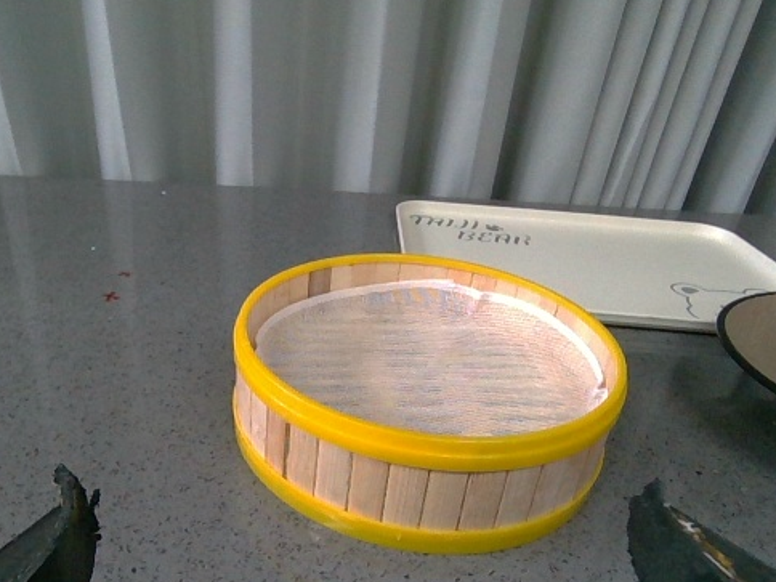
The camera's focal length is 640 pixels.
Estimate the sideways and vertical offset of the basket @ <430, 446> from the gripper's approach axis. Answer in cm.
Right: 4.8 cm, down: 9.1 cm.
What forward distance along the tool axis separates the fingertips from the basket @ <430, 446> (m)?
0.146 m.
